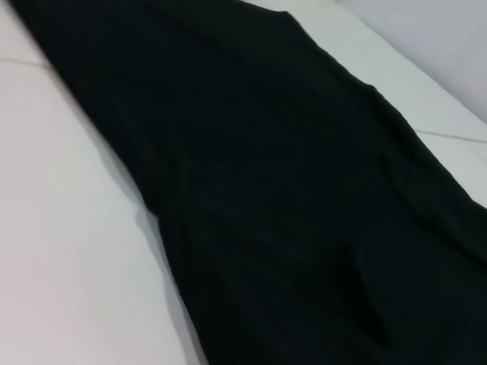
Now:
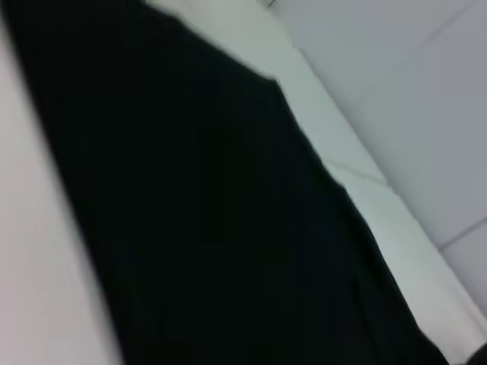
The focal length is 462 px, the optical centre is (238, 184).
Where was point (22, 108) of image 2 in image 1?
[118, 166]
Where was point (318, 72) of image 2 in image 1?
[402, 55]
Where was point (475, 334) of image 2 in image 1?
out of view
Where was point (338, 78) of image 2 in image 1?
[427, 55]
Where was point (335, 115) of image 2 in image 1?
[434, 95]
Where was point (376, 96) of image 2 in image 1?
[475, 63]
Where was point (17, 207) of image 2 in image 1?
[130, 269]
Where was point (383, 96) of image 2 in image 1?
[484, 62]
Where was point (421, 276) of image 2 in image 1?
out of view
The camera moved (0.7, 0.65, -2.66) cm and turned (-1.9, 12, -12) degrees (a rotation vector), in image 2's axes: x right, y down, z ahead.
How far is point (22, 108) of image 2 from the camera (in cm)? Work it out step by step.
Same point in image 1: (118, 166)
Lens distortion: small
Corrected for the turn = (118, 166) rotated by (1.9, -12, 12) degrees = (16, 111)
Shift in x = 16 - 22 = -6 px, too small to triangulate
Depth ≈ 31.0 cm
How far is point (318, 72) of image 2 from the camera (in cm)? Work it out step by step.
Same point in image 1: (402, 55)
Lens distortion: small
Corrected for the turn = (402, 55) rotated by (1.9, -12, 12) degrees = (324, 72)
Shift in x = 324 - 318 = 6 px, too small to triangulate
Depth ≈ 115.9 cm
